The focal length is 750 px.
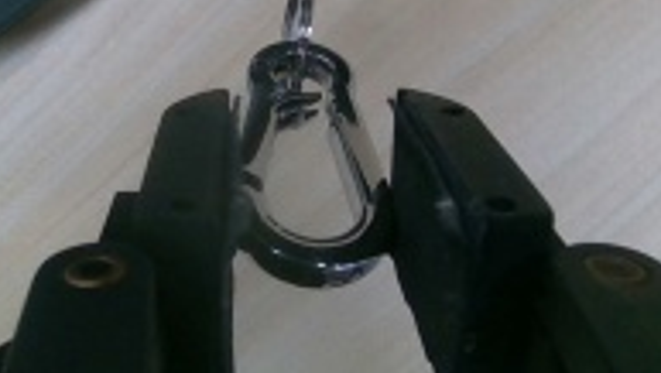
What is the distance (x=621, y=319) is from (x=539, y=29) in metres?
0.155

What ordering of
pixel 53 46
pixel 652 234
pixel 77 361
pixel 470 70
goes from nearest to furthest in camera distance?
pixel 77 361
pixel 53 46
pixel 470 70
pixel 652 234

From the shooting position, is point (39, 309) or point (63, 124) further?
point (63, 124)

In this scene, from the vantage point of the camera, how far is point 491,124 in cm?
21.6

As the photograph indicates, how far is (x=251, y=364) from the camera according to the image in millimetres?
223

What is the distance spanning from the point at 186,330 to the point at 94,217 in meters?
0.133

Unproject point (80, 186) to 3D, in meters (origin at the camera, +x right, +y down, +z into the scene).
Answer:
(-0.068, 0.000, 0.198)

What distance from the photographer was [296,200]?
211 mm

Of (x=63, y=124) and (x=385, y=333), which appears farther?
(x=385, y=333)

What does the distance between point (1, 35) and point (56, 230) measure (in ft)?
0.181

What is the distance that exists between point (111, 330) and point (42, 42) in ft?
0.470

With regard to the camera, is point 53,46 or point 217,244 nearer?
point 217,244

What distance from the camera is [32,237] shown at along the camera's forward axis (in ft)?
0.653

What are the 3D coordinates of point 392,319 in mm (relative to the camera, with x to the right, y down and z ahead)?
(17, 39, 227)

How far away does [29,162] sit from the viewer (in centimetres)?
19.3

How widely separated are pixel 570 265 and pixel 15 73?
0.513 ft

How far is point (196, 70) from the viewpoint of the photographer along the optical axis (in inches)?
7.69

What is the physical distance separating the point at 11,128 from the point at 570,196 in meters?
0.159

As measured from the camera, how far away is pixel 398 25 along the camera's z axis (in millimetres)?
203

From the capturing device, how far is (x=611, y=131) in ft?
0.735

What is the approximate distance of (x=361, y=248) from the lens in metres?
0.107

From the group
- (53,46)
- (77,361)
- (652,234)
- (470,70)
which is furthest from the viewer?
(652,234)

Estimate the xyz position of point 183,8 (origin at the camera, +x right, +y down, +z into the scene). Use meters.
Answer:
(-0.039, -0.047, 0.190)
